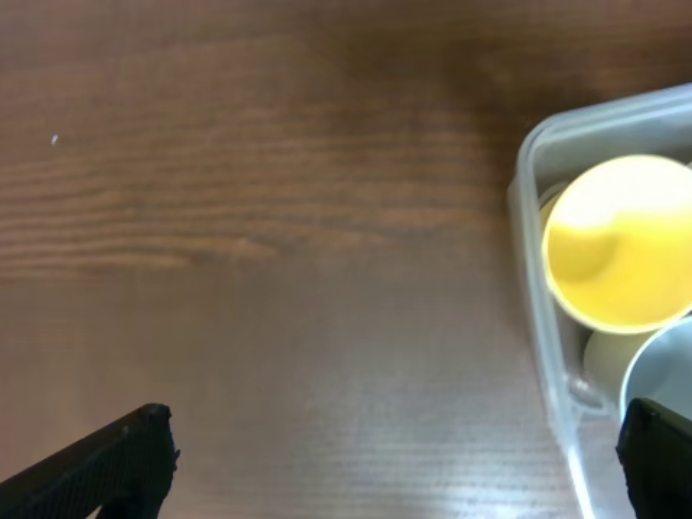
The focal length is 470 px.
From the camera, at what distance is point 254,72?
31.1 centimetres

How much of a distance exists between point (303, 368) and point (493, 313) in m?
0.13

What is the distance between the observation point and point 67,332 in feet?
1.10

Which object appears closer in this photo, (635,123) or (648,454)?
(648,454)

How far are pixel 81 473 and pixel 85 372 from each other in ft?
0.98

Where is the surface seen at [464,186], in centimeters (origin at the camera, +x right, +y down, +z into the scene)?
(7.5, -4.6, 29.0)

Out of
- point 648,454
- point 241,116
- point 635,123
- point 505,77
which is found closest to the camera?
point 648,454

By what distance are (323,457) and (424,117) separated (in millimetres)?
229

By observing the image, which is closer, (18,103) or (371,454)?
(371,454)

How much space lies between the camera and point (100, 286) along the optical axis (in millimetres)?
331

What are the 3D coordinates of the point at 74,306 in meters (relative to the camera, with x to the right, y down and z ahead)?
(-0.184, 0.032, 0.334)

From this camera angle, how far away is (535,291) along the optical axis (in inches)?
7.54

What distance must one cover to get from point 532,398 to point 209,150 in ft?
0.86

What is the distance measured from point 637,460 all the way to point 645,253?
0.552 ft

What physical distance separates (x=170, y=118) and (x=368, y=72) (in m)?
0.14

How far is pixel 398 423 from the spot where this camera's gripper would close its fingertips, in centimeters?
21.8

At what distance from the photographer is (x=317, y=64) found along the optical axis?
30.4 centimetres

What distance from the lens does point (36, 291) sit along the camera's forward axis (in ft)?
1.11

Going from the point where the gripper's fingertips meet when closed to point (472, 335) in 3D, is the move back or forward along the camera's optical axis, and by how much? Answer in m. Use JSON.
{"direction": "forward", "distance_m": 0.195}

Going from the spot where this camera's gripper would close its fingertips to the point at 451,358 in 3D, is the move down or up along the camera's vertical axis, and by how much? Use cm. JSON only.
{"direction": "down", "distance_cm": 2.9}

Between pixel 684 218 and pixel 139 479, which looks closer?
pixel 139 479

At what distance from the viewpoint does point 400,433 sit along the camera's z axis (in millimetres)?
299

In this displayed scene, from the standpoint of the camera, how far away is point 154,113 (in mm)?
323

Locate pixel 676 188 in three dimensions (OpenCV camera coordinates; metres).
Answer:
(0.143, -0.031, 0.189)

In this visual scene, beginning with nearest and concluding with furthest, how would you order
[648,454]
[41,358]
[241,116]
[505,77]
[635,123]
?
[648,454] → [635,123] → [505,77] → [241,116] → [41,358]

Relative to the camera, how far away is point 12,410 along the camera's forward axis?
343 millimetres

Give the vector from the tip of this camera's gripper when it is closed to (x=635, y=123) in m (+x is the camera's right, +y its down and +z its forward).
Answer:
(0.114, -0.092, 0.092)
